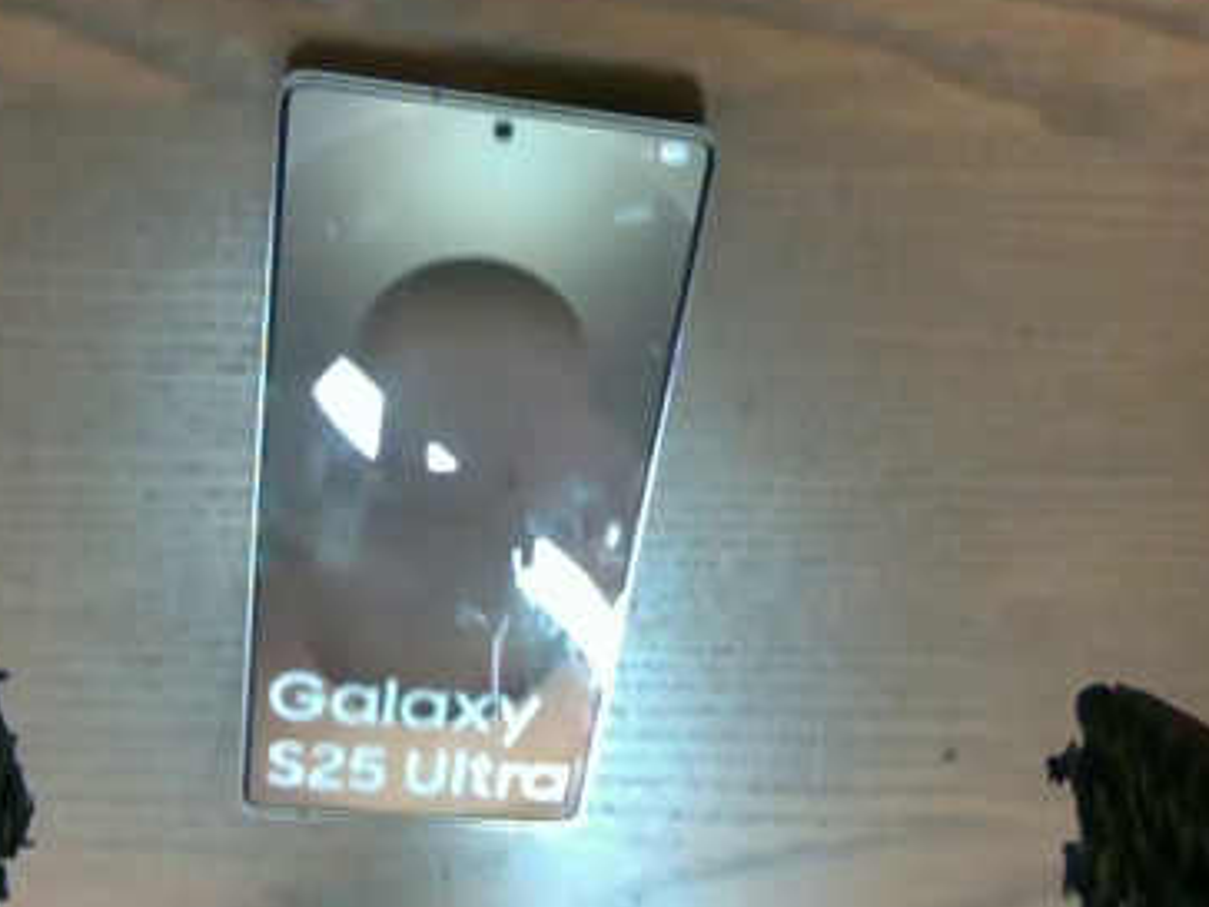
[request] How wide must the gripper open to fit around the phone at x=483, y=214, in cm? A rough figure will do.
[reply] That'd be about 8 cm.
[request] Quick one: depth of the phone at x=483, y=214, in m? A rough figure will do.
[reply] Maybe 0.20 m.
